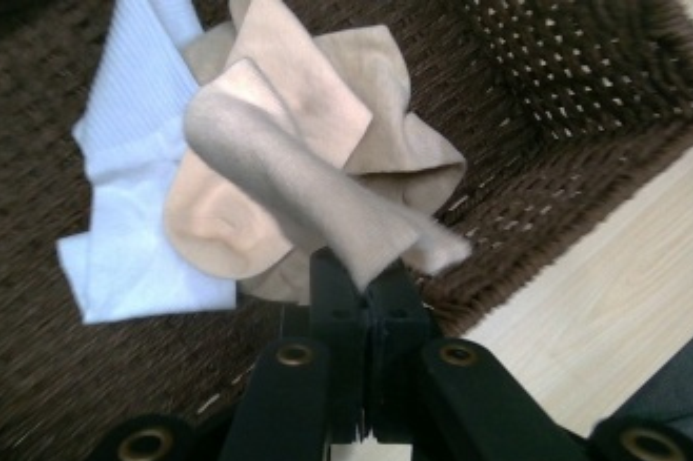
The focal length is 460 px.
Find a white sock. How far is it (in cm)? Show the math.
Pixel: (131, 278)
Endpoints: (105, 51), (155, 313)
Size in pixels = √((155 - 105)² + (313 - 51)²) = 267 px
Actual size ≈ 13.6 cm
Depth = focal length · actual size / size in pixels = 460 · 13.6 / 267 = 23.4 cm
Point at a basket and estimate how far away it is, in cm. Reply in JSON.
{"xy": [571, 89], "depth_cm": 25.7}
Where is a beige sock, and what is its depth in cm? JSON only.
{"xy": [327, 211], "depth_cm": 10.6}
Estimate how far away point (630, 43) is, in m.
0.210
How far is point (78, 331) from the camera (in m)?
0.253
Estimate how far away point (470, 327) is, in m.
0.190
